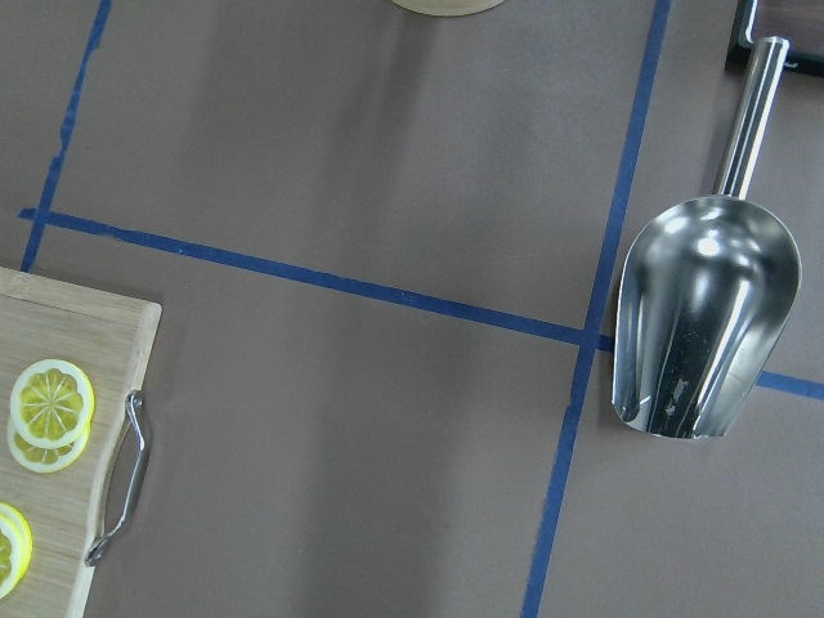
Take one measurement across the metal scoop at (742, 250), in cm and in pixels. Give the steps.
Real size ~ 8.5 cm
Edges: (664, 211), (801, 280)
Size in pixels = sqrt((801 - 664)**2 + (280 - 211)**2) = 153 px
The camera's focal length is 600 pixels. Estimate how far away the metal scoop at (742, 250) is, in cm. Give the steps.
Depth = focal length * real size / size in pixels = 600 * 8.5 / 153 = 33.3 cm
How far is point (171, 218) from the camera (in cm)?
42.6
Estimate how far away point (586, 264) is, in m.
0.39
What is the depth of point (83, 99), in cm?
44.3
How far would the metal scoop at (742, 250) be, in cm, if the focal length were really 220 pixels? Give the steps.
Depth = focal length * real size / size in pixels = 220 * 8.5 / 153 = 12.2 cm
